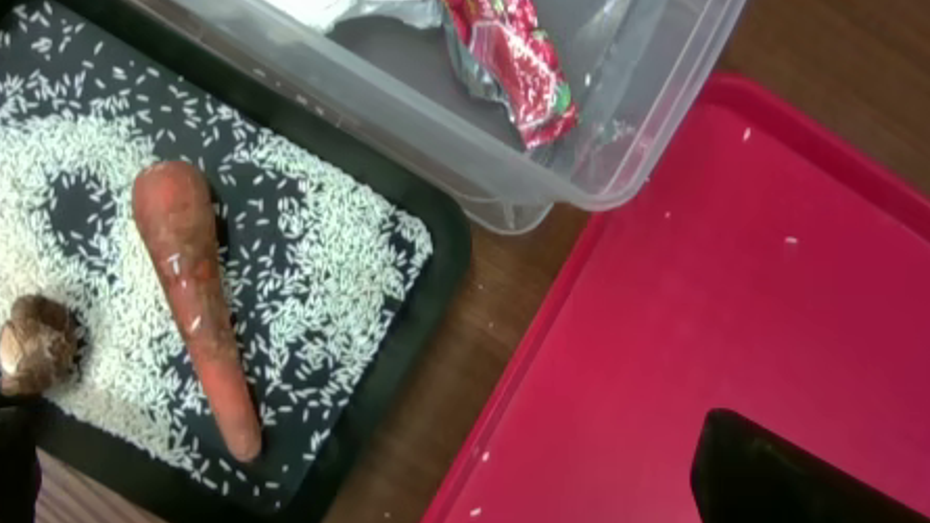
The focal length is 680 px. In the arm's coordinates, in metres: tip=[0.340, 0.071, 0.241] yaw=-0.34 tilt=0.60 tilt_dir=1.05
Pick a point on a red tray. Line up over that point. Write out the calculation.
Red tray: pixel (780, 293)
Spot straight below the gripper: (307, 338)
Error right in the image ≈ 0.261 m
Error up in the image ≈ 0.023 m
Image right, in the arm's axes = (cos(yaw), sin(yaw)) = (cos(-0.34), sin(-0.34)) = (0.943, -0.333)
Image up, in the arm's axes = (-sin(yaw), cos(yaw)) = (0.333, 0.943)
Move = error right * image right + error up * image up = 0.261 * (0.943, -0.333) + 0.023 * (0.333, 0.943) = (0.254, -0.065) m
Target = tip + move = (0.340, 0.071) + (0.254, -0.065) = (0.594, 0.006) m
Distance to move = sqrt(0.254^2 + (-0.065)^2) = 0.262 m
Lined up already (within 0.02 m)? 0.262 >= 0.02, so no
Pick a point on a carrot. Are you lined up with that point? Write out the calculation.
Carrot: pixel (172, 201)
Spot straight below the gripper: (307, 338)
Error right in the image ≈ -0.063 m
Error up in the image ≈ 0.063 m
Image right, in the arm's axes = (cos(yaw), sin(yaw)) = (cos(-0.34), sin(-0.34)) = (0.943, -0.333)
Image up, in the arm's axes = (-sin(yaw), cos(yaw)) = (0.333, 0.943)
Move = error right * image right + error up * image up = -0.063 * (0.943, -0.333) + 0.063 * (0.333, 0.943) = (-0.038, 0.080) m
Target = tip + move = (0.340, 0.071) + (-0.038, 0.080) = (0.302, 0.151) m
Distance to move = sqrt((-0.038)^2 + 0.080^2) = 0.089 m
Lined up (within 0.02 m)? 0.089 >= 0.02, so no
